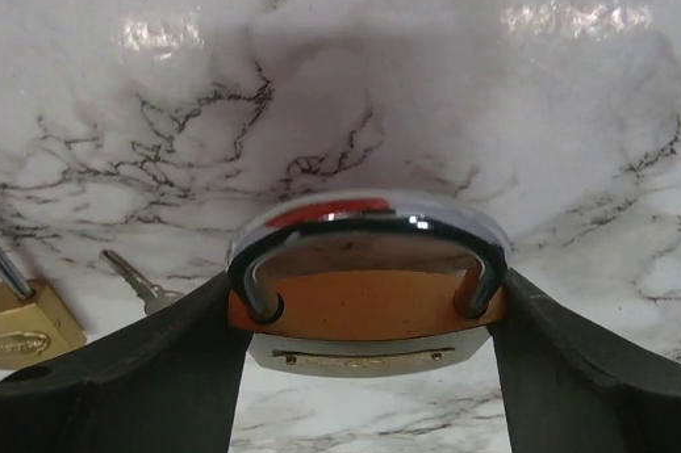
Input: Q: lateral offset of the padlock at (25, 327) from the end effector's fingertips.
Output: 10.0 cm left
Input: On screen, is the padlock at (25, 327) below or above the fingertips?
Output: below
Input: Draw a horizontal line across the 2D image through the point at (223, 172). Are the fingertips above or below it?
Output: below
